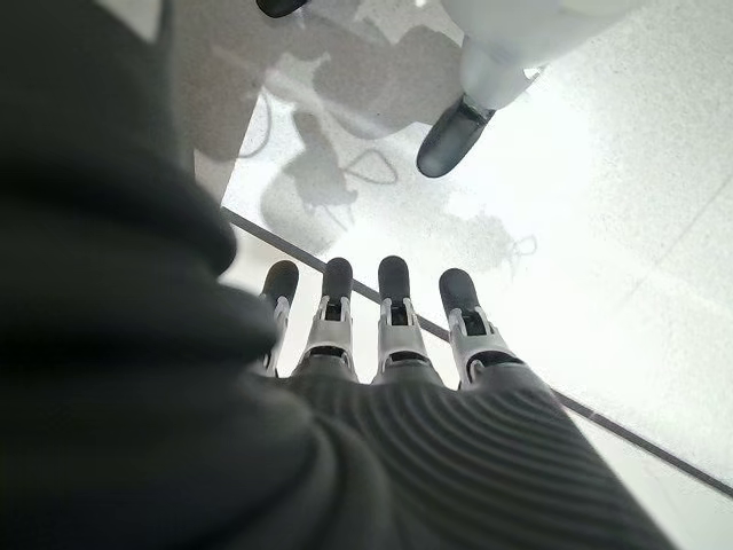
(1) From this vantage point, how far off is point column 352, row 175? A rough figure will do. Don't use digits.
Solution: Twenty-three inches
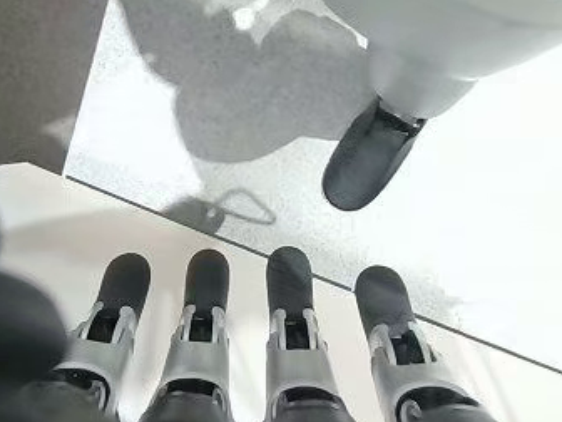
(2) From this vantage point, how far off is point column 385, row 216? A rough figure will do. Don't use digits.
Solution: Twenty-three inches
